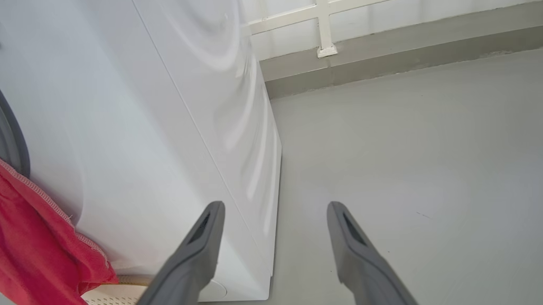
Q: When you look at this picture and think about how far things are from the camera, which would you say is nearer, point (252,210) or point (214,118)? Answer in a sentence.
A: Of point (252,210) and point (214,118), the one in front from the camera's view is point (214,118).
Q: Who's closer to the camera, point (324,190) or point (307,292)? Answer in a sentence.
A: Point (324,190) and point (307,292) differ in depth, and the closer of them is point (307,292).
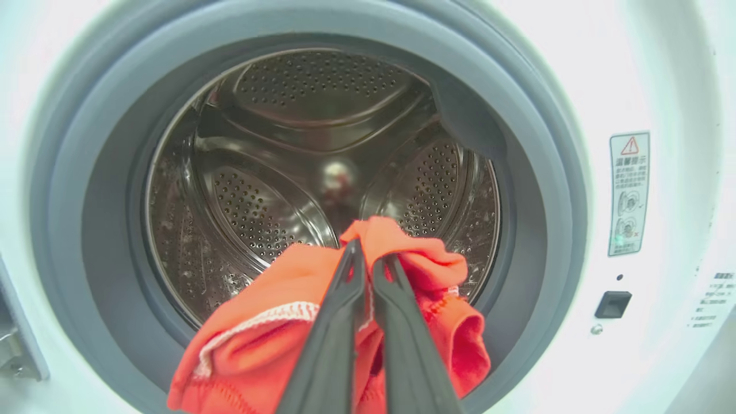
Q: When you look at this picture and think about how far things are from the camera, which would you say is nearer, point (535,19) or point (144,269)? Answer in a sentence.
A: Of point (535,19) and point (144,269), the one in front from the camera's view is point (535,19).
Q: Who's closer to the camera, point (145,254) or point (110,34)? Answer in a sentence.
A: Point (145,254) and point (110,34) differ in depth, and the closer of them is point (110,34).
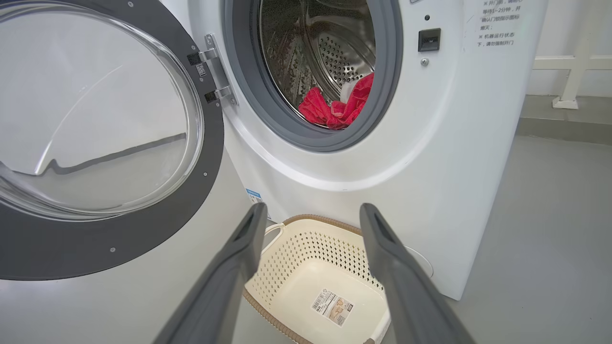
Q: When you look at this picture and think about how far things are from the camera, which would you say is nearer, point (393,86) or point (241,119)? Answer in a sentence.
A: Of point (393,86) and point (241,119), the one in front from the camera's view is point (393,86).
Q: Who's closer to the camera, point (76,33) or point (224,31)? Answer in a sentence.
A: Point (76,33) and point (224,31) differ in depth, and the closer of them is point (76,33).
